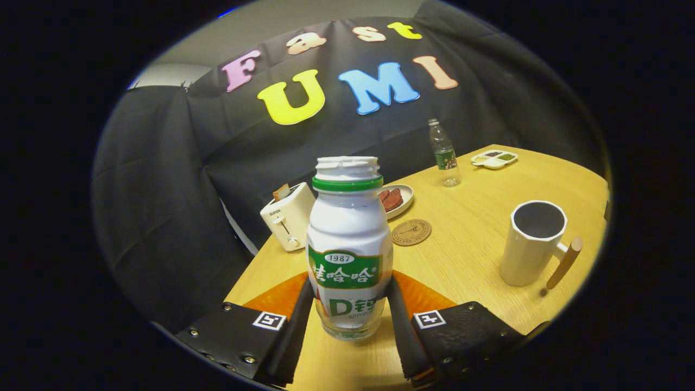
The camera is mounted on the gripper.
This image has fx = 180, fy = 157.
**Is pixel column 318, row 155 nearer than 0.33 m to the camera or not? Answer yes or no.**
no

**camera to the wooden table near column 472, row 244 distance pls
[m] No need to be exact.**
0.22 m from the camera.

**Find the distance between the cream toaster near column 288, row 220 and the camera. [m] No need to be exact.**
The camera is 0.43 m from the cream toaster near column 288, row 220.

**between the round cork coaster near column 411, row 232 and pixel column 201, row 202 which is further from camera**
Pixel column 201, row 202 lies farther out.

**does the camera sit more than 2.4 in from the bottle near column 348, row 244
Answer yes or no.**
yes

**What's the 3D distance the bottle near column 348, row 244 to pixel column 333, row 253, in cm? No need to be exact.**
I get 1 cm.

